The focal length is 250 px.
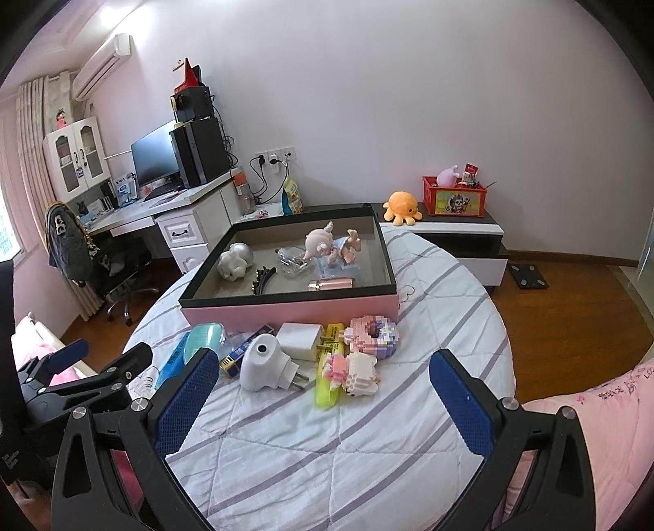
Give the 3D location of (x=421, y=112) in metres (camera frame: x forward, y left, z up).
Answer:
(1.062, -0.534, 0.903)

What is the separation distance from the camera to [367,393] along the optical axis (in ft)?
0.710

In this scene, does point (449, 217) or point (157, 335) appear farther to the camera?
point (449, 217)

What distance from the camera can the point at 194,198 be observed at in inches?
41.49

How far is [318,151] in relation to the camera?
1312 millimetres

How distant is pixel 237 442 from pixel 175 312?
0.259 m

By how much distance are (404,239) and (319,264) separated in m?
0.180

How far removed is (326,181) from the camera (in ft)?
4.633

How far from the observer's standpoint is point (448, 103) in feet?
3.236

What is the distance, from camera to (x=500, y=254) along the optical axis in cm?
104.7

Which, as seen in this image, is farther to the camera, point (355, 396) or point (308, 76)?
point (308, 76)

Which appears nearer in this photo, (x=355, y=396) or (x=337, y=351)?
(x=355, y=396)

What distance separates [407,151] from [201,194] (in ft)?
3.666

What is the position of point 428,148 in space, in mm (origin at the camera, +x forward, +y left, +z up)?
(1175, -593, 735)

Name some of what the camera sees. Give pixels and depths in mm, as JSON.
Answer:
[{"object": "matt card box", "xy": [294, 312], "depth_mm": 289}, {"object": "smooth white plug", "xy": [263, 363], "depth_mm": 222}]

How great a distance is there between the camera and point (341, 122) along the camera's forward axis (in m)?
1.186

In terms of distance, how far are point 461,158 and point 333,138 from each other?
741mm

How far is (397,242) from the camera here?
42.7 centimetres
